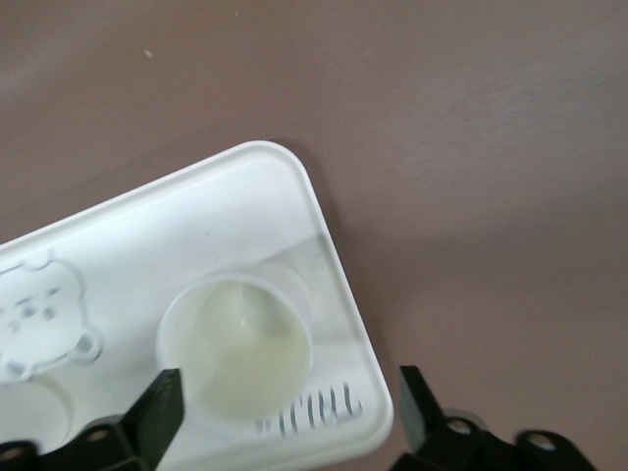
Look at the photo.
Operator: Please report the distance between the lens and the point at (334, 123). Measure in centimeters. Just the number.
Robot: 24.2
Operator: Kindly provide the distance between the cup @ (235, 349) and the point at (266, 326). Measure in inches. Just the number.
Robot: 1.0
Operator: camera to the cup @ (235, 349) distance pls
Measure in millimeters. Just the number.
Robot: 254
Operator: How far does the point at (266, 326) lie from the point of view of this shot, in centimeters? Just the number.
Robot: 25.9
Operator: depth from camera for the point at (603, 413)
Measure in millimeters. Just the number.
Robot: 247
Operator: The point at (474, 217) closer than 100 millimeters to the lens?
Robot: No.
